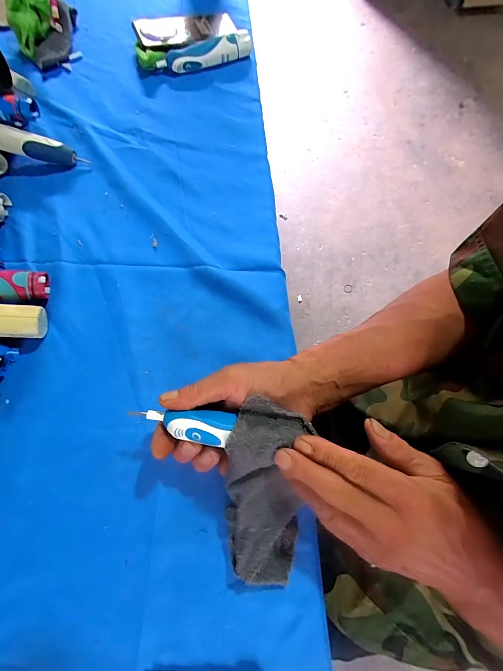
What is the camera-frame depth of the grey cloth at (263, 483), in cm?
26.6
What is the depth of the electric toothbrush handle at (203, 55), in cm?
48.4
